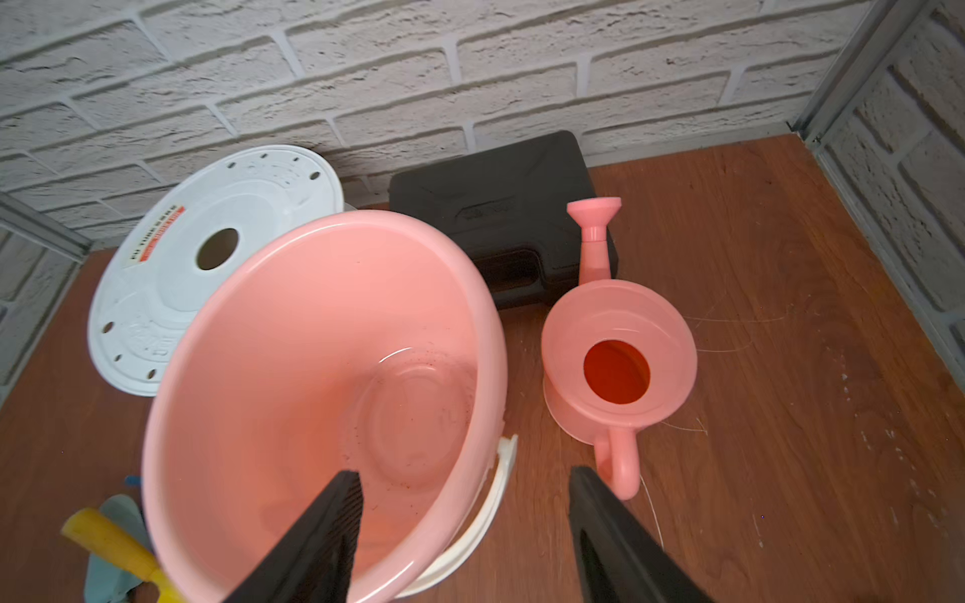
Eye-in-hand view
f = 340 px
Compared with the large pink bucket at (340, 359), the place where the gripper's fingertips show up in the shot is lower.
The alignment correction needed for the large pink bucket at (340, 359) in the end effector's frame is 11.1 centimetres to the left and 8.8 centimetres down.
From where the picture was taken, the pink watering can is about 22.8 centimetres away.
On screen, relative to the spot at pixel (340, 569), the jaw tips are higher.
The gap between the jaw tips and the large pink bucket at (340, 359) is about 22.5 centimetres.
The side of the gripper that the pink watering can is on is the right.
